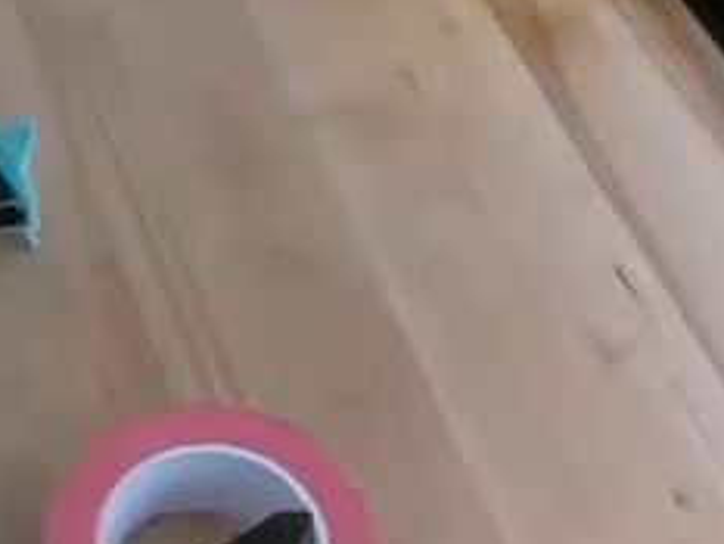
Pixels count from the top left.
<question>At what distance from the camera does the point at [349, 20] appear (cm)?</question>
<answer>I'd say 34.4 centimetres.</answer>
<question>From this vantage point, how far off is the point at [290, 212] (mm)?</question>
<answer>About 280 millimetres from the camera.</answer>
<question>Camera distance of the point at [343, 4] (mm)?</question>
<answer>It's 349 millimetres away.</answer>
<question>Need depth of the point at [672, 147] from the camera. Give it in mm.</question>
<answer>345 millimetres or so.</answer>
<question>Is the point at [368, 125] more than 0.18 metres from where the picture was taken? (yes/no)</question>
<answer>Yes.</answer>
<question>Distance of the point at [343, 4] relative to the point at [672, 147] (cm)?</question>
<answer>Looks like 12.2 centimetres.</answer>
